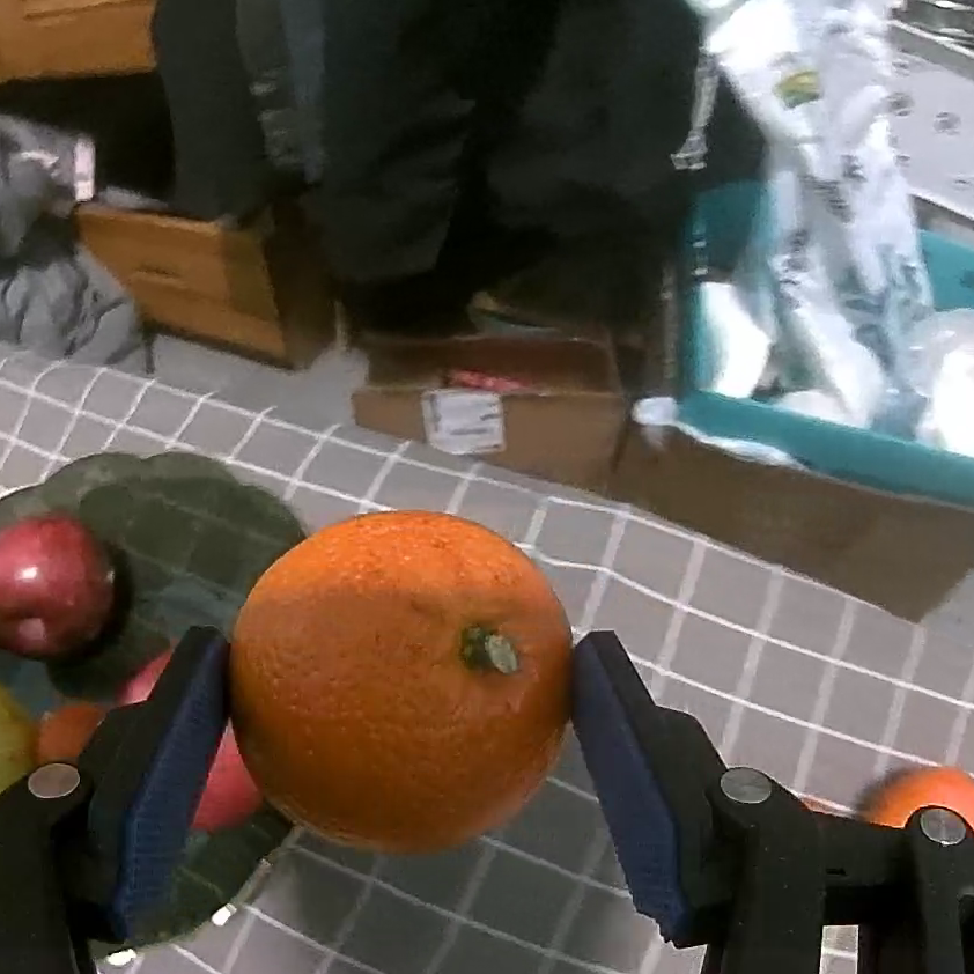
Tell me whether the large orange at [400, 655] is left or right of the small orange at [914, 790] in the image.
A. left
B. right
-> A
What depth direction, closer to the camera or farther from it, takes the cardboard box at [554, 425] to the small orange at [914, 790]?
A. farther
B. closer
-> B
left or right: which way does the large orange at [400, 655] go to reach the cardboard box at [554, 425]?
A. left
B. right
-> B
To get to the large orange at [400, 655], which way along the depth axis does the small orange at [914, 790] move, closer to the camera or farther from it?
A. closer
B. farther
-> A
